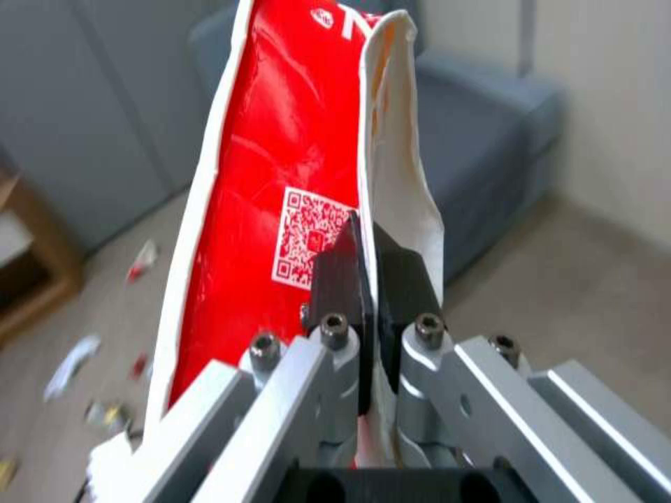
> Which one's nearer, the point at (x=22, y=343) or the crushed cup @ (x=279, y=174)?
crushed cup @ (x=279, y=174)
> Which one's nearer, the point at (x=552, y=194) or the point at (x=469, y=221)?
point at (x=469, y=221)
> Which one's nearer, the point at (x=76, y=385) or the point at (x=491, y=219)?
point at (x=491, y=219)
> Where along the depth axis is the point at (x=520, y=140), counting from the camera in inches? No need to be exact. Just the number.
33
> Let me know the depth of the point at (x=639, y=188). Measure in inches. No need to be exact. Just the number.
34
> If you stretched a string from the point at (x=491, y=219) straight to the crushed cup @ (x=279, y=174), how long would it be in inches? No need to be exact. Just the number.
33
